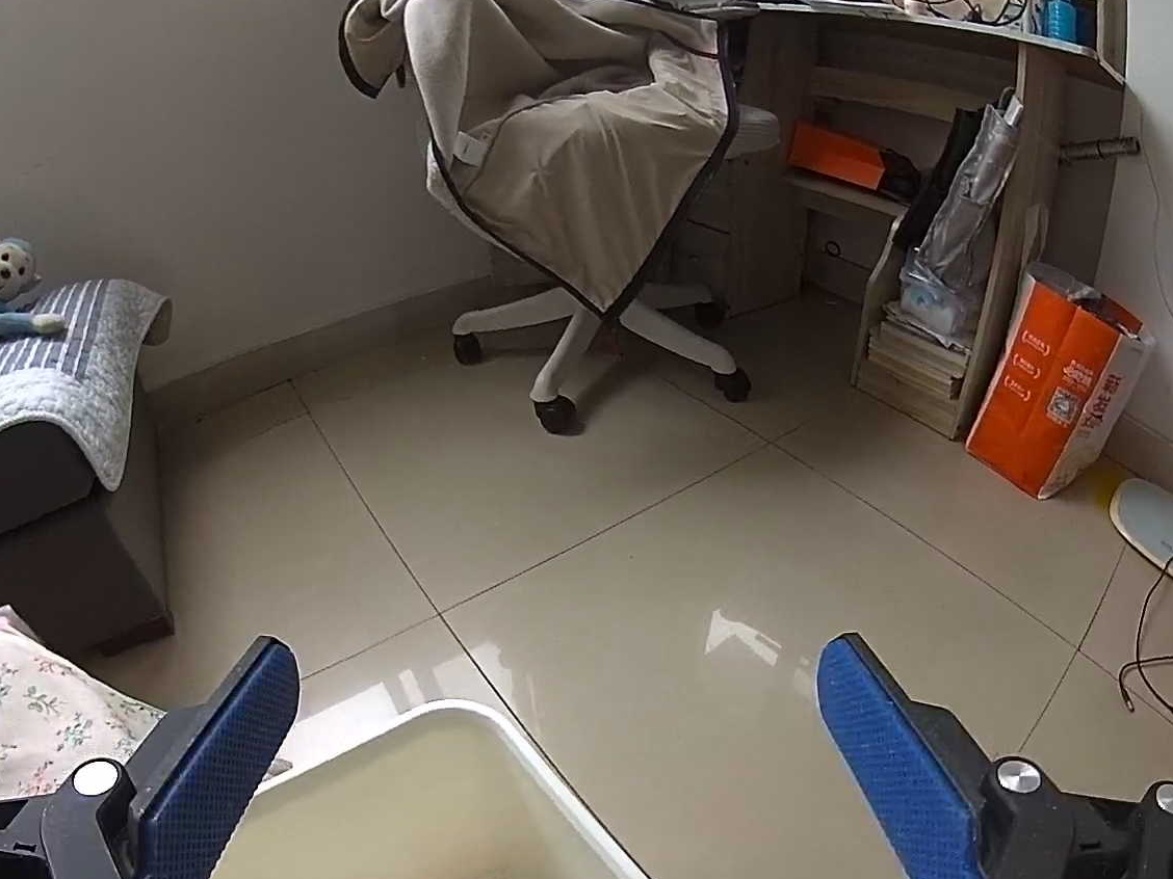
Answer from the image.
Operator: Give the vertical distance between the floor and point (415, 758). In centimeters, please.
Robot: 24.9
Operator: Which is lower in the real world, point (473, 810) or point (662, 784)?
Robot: point (662, 784)
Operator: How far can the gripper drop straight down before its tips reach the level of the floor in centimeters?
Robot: 49.1
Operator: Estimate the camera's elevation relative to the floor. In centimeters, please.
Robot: 59.9
